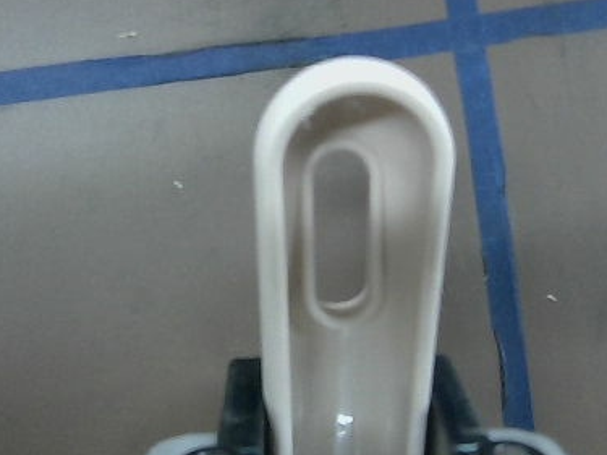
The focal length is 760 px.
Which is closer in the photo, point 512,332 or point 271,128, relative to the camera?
point 271,128

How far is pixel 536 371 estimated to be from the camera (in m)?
0.246

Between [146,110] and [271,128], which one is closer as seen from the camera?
[271,128]

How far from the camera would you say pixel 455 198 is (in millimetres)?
240

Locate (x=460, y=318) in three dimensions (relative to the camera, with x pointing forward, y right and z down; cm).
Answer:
(24.3, 5.0, 2.9)

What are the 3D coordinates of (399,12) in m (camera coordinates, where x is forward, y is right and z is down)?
(0.233, 0.030, -0.067)

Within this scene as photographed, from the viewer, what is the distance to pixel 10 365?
23.3 centimetres

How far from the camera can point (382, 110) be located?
13.3 centimetres

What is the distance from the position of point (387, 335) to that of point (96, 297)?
11.3 centimetres

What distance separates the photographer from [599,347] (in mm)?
247

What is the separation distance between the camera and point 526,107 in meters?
0.239

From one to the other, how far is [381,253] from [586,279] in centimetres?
11.8

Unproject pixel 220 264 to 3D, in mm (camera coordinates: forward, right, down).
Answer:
(236, -26, 12)

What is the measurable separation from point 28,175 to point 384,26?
0.119 metres

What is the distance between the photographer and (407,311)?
5.78 inches

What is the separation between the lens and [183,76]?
0.754 ft

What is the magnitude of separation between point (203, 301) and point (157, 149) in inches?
1.94

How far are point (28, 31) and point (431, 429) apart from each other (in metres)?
0.168

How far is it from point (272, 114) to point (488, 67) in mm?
128

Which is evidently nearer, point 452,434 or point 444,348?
point 452,434

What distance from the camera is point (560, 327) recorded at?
24.5 cm
